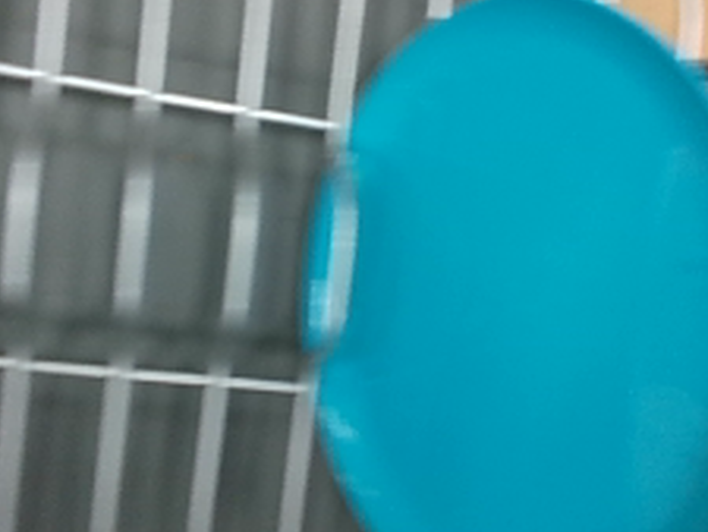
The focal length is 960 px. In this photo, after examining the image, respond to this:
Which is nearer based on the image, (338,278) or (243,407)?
(338,278)

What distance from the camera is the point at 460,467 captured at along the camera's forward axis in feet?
0.96

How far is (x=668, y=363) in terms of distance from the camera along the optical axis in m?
0.23

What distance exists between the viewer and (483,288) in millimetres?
288

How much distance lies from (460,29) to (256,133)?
0.291ft

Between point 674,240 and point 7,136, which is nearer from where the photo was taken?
point 674,240

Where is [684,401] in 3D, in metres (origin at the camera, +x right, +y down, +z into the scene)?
(0.080, 0.033, 0.230)

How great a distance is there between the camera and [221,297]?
0.34 metres

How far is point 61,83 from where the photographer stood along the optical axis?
0.31 metres

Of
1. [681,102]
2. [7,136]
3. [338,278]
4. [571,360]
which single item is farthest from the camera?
[7,136]

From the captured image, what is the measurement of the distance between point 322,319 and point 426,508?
0.236 ft

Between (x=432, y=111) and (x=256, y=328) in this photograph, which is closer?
(x=432, y=111)

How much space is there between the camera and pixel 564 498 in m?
0.26

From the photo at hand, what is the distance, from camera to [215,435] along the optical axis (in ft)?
1.08

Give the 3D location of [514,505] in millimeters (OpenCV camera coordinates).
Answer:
(46, 68, 274)

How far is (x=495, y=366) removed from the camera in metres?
0.28

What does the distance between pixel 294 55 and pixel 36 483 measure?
0.17 meters

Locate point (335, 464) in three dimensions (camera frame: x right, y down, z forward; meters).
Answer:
(-0.007, 0.071, 0.351)

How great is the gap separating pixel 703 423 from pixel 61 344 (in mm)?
211

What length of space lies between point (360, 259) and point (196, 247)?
2.31 inches

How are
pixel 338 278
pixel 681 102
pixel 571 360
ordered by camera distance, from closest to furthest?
pixel 681 102
pixel 571 360
pixel 338 278

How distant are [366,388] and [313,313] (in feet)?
0.10

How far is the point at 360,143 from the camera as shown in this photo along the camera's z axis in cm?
32.3
